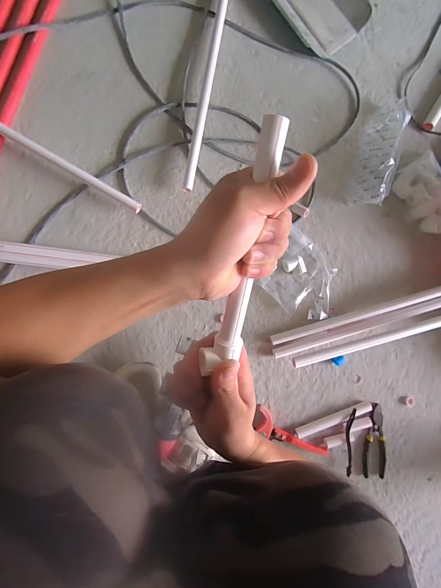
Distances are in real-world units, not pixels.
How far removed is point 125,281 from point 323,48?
0.76 m

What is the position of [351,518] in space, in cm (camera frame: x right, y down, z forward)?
(8.5, 14.6, 18.1)

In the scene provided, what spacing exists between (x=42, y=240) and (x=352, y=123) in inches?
28.88

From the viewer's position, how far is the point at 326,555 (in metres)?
0.17

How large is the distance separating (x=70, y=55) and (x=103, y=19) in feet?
0.36

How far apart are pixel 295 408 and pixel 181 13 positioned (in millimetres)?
908

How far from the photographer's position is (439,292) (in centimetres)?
61.4

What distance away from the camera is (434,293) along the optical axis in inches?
24.35

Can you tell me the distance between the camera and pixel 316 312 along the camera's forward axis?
0.61 m

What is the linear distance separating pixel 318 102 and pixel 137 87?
405 mm

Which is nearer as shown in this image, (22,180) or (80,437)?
(80,437)

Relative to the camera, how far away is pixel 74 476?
5.21 inches

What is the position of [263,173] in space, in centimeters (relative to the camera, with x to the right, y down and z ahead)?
(3.5, -9.8, 22.6)

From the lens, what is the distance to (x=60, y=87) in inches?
22.69

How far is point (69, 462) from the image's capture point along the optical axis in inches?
5.30

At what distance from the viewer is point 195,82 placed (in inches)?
24.02

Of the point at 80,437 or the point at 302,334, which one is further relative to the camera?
the point at 302,334

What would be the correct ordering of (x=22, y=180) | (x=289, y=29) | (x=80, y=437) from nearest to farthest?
1. (x=80, y=437)
2. (x=22, y=180)
3. (x=289, y=29)

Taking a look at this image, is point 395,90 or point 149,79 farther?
point 395,90

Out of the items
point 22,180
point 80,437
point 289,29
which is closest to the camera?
point 80,437

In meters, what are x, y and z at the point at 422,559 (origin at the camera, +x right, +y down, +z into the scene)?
(0.461, 0.606, 0.637)

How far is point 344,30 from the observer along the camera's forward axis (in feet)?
2.10

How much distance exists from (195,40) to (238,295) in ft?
2.16
